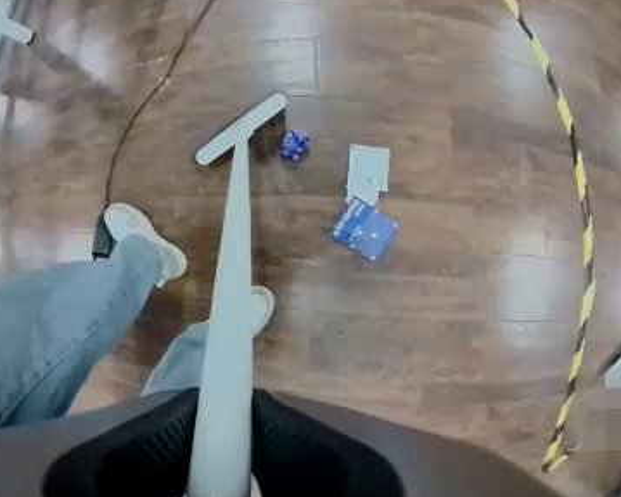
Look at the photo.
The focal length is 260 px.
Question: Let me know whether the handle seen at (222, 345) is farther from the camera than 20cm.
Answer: no

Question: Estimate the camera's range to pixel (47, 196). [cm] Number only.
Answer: 58.8

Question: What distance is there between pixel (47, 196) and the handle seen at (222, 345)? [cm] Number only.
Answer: 99.1

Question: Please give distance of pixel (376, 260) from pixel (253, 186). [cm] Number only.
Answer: 33.0

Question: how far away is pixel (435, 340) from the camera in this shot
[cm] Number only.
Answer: 62.8

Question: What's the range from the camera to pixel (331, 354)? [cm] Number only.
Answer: 62.8

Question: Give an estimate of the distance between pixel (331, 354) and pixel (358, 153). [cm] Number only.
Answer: 47.5

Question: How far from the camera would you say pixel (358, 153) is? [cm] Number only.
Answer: 59.6

